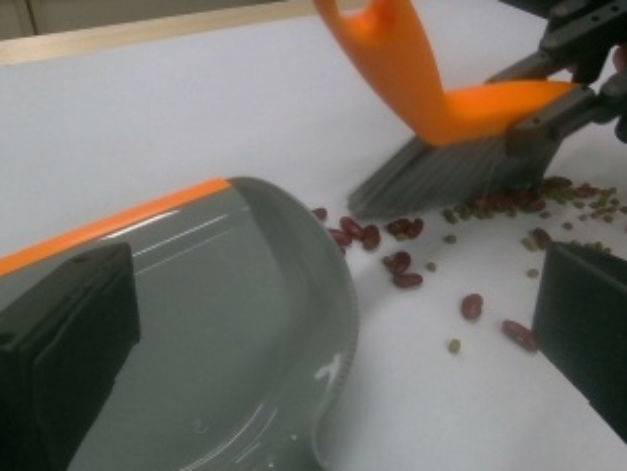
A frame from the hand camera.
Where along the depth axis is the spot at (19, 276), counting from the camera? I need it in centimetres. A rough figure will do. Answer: 19 cm
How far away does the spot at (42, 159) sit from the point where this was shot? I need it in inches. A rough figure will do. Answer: 10 in
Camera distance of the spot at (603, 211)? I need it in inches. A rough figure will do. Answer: 11 in
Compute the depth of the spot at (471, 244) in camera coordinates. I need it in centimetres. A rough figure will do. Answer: 25 cm
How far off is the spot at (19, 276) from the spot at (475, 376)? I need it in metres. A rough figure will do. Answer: 0.20 m
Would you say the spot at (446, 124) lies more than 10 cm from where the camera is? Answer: Yes
